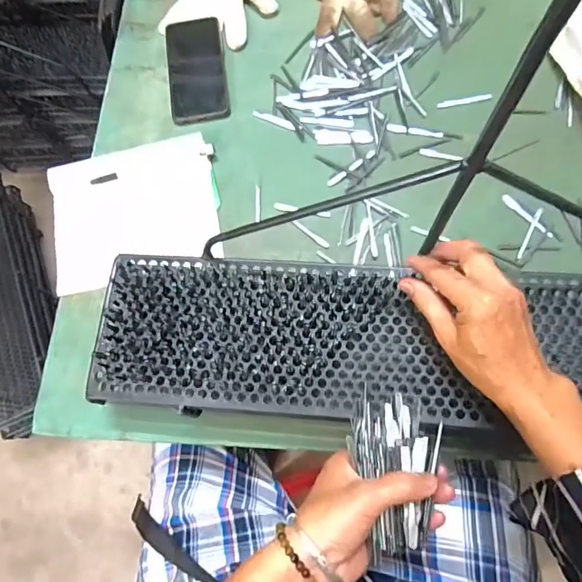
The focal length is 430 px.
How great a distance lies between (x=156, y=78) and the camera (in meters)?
0.59

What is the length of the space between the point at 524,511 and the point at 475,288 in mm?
185

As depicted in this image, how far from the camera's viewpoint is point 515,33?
0.57 m

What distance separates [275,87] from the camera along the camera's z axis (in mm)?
580

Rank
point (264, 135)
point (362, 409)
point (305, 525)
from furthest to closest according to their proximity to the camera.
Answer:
point (264, 135) → point (362, 409) → point (305, 525)

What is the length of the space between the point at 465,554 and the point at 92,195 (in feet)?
1.85

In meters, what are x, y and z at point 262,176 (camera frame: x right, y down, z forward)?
(-0.036, -0.142, 0.532)

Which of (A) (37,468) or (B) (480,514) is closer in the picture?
(B) (480,514)

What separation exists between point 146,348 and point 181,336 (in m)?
0.03

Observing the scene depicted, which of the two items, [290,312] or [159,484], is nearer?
[290,312]

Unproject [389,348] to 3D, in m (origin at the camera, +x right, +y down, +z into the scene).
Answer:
(0.089, 0.052, 0.388)

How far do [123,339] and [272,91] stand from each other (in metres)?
0.38

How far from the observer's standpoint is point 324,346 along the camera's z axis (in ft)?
1.28

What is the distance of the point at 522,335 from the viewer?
0.31 m

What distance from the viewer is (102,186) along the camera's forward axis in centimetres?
52.4

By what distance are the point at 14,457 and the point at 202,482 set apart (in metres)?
0.78

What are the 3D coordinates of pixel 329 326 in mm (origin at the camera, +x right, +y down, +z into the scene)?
(36, 33, 394)

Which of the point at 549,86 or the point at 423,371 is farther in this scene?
the point at 549,86

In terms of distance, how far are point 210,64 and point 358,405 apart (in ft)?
1.64

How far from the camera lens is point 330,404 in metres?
0.37

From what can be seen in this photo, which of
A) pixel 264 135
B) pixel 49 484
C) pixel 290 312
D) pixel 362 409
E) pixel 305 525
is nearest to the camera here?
pixel 305 525

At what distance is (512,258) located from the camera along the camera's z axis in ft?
1.56

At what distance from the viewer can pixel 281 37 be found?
1.968 ft
